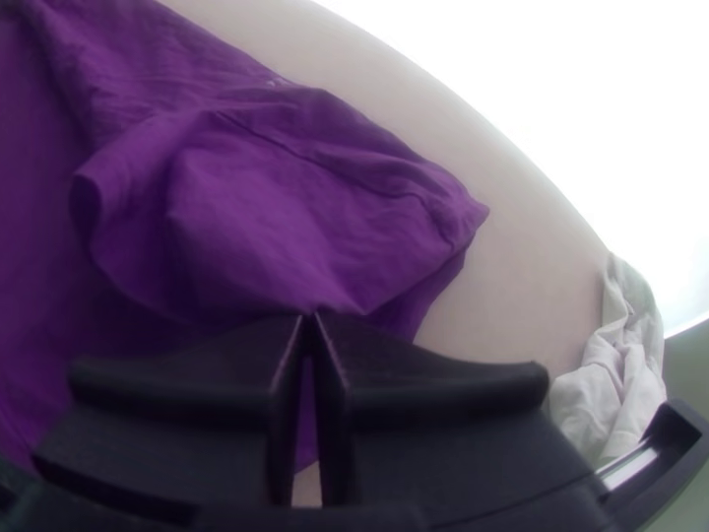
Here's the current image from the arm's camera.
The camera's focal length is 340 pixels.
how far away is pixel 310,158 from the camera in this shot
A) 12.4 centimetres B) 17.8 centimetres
B
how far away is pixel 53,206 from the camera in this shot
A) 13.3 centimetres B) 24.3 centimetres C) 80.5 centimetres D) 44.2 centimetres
A
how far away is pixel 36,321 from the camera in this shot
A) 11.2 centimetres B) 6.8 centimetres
A
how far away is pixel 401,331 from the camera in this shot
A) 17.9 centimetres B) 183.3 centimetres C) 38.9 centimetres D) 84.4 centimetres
A
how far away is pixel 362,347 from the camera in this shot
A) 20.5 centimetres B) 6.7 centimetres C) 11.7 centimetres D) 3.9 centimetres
B
